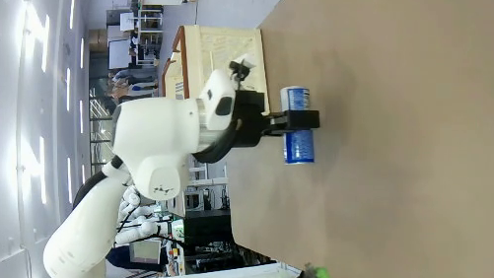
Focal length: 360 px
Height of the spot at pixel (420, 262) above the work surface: 0.0 centimetres
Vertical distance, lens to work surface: 36.3 centimetres
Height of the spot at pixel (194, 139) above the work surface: 25.0 centimetres
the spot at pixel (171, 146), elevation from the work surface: 28.3 centimetres
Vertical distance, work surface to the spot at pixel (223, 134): 20.5 centimetres
